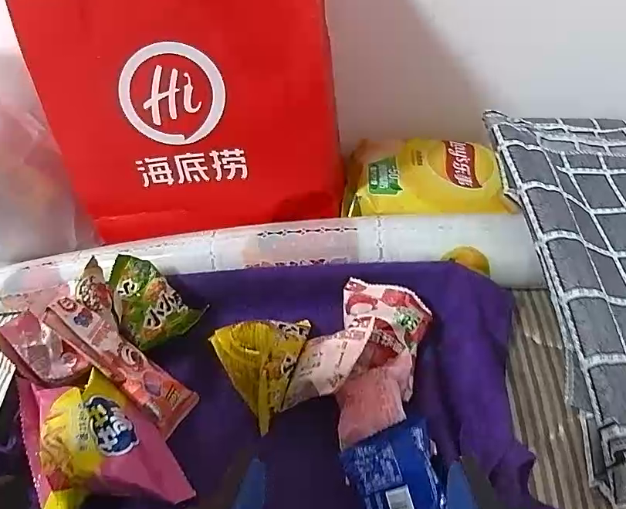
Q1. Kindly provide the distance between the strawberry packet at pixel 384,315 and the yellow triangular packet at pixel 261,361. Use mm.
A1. 86

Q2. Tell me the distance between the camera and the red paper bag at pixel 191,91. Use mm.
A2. 321

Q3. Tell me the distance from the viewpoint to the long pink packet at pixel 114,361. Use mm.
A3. 261

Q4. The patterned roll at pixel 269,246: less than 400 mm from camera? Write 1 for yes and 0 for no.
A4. 1

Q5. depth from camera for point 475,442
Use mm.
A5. 225

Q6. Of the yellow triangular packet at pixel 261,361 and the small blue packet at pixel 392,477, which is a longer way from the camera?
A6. yellow triangular packet

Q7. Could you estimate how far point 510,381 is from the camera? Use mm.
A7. 287

